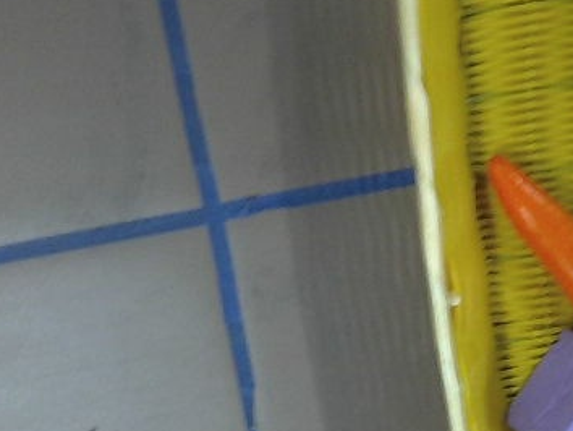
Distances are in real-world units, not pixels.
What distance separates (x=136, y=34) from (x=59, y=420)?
21.9cm

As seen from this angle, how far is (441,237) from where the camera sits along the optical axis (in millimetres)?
343

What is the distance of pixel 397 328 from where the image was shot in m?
0.420

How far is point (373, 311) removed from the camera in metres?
0.419

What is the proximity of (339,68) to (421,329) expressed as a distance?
151 mm

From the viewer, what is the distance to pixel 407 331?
16.53 inches

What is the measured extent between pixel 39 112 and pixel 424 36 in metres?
0.207

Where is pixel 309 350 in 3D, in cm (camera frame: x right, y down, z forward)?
(1.3, 7.7, 42.4)

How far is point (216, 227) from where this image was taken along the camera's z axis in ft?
1.371

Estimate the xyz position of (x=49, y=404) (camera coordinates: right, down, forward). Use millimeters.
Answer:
(-135, 108, 435)

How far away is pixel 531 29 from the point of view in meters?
0.392

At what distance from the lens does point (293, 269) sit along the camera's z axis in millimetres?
419

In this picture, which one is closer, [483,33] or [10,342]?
[483,33]

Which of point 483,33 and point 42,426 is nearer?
point 483,33

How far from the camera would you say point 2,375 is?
1.424 feet

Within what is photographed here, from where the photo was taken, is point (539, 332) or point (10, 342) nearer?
point (539, 332)

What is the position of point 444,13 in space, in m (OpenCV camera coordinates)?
(0.077, -0.098, 0.371)

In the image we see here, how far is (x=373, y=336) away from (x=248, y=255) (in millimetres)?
84

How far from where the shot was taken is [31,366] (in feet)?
1.420

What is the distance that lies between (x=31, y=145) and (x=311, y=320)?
0.177 m

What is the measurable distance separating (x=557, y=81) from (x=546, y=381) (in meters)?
0.159
